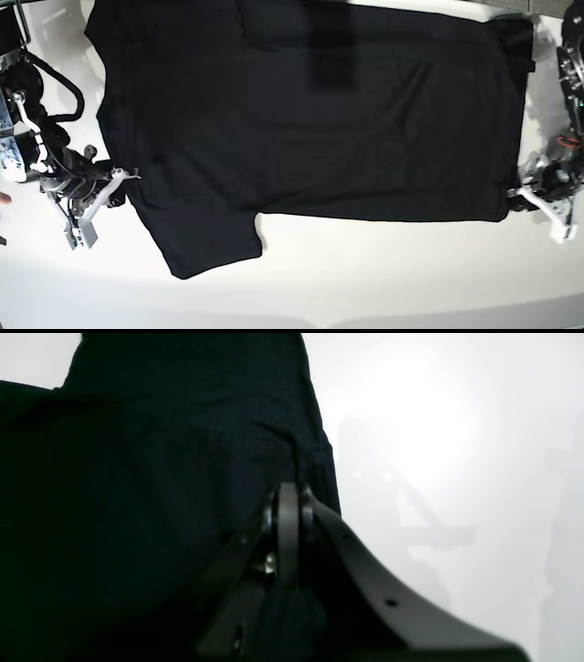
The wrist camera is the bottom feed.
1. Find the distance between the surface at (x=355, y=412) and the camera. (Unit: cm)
20.0 centimetres
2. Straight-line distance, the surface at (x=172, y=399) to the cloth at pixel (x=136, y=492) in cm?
7.5 centimetres
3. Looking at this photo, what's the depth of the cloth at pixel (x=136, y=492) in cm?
18.1 centimetres
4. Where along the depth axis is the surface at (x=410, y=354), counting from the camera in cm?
20.5 centimetres
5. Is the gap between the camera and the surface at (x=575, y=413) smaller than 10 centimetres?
No
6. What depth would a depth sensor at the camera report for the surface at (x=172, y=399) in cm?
18.9 centimetres
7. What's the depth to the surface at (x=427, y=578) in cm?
19.1 centimetres
